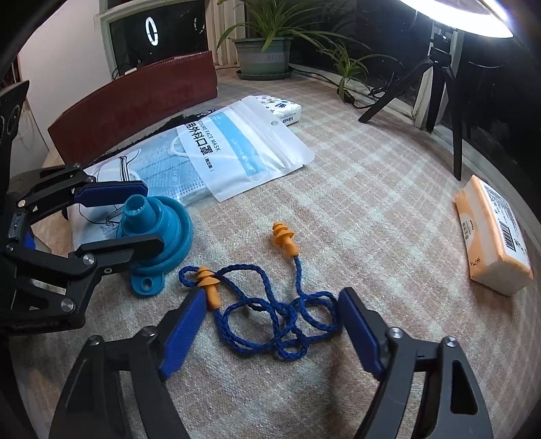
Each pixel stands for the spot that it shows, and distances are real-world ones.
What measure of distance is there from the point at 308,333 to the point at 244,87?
1.521 ft

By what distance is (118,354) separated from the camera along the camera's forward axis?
5.4 cm

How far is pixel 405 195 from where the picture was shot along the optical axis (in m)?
0.173

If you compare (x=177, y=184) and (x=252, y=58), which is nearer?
(x=177, y=184)

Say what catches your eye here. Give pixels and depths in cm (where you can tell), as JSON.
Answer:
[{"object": "corded earplugs", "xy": [284, 314], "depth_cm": 11.2}, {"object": "orange tissue pack", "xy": [490, 236]}]

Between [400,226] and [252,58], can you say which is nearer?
[400,226]

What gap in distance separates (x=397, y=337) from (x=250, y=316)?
79 millimetres

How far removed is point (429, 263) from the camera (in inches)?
5.12

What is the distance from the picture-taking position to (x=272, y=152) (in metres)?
0.186

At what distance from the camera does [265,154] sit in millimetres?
183

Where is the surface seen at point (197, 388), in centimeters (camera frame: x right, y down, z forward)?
(-4.1, 8.5, 8.8)

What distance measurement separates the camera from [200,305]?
102 mm

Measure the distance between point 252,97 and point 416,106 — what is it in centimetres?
31.6

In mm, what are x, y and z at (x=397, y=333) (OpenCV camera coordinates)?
(52, 41, 68)

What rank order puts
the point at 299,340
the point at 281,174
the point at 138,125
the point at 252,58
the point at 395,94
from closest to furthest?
the point at 299,340 < the point at 281,174 < the point at 395,94 < the point at 138,125 < the point at 252,58

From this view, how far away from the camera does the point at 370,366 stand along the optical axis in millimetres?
63

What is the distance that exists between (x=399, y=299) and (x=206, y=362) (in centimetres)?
12.6

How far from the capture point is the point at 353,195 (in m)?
0.170
